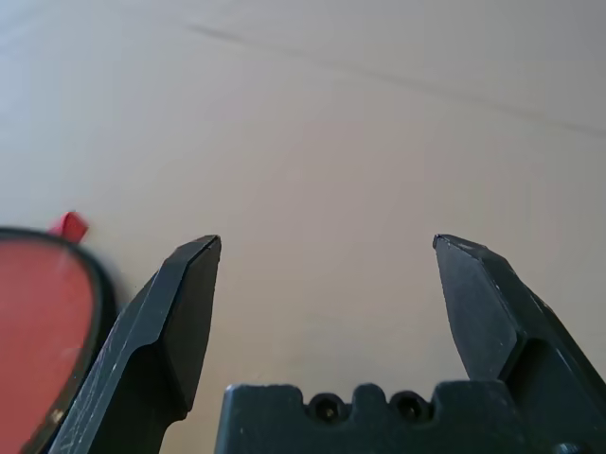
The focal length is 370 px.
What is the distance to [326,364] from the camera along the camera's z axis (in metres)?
0.21

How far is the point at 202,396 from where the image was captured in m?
0.20

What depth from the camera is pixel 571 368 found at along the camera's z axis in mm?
67

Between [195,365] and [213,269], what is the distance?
29mm

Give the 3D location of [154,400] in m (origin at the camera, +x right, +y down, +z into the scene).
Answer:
(-0.030, 0.037, 0.078)

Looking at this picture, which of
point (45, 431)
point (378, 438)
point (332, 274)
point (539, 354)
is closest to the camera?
point (378, 438)

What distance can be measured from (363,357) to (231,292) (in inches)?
3.54

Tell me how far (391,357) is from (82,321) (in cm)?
18.0

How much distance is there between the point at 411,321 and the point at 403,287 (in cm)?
2.3

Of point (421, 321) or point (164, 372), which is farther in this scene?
point (421, 321)

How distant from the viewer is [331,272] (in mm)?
245

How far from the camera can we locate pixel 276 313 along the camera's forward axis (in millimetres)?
229

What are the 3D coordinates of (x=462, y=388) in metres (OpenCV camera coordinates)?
(0.027, 0.026, 0.060)

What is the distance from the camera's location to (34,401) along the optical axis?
188mm

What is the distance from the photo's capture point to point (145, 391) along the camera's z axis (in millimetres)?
75

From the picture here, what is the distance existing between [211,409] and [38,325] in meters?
0.11

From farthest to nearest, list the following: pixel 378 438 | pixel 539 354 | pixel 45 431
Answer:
pixel 45 431, pixel 539 354, pixel 378 438

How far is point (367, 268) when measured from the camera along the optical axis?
0.25m

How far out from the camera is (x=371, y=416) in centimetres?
5.6

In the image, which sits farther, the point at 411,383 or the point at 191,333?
the point at 411,383

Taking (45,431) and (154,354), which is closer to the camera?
(154,354)

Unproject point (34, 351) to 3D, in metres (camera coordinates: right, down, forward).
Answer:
(-0.147, 0.070, 0.205)
